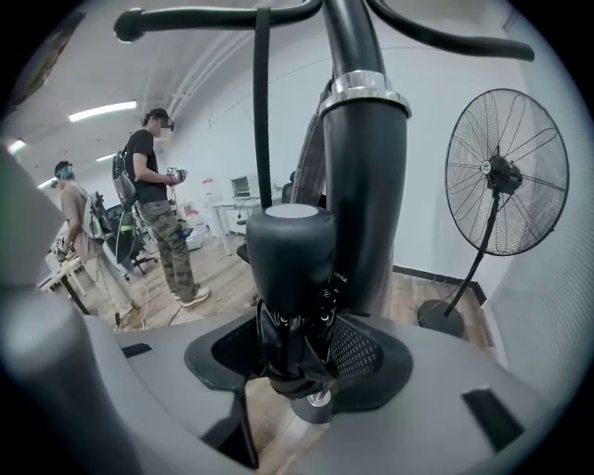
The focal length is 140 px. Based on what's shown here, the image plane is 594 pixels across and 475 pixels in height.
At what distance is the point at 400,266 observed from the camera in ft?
4.038

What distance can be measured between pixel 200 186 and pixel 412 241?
3.933 m

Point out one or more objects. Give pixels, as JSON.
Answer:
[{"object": "folded black umbrella", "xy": [293, 357]}, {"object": "black coat stand", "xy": [366, 186]}]

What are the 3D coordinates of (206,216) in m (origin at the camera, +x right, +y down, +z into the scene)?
(-2.187, -0.546, 2.951)

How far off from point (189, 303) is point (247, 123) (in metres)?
2.224

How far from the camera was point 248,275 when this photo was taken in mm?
1474

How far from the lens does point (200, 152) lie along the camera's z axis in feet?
7.420

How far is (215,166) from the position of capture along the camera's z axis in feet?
7.038

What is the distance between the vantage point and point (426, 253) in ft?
3.410

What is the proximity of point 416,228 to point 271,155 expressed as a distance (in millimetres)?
1724

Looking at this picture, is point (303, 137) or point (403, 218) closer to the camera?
point (403, 218)

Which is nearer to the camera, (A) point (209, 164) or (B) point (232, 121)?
(B) point (232, 121)

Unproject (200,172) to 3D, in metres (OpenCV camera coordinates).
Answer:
(-2.112, -1.467, 2.490)

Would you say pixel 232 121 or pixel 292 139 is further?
pixel 232 121

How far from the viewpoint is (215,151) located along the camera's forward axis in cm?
200.4

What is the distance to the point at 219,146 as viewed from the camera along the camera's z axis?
1901 millimetres

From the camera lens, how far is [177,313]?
96.8 centimetres

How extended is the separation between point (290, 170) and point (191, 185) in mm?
3112
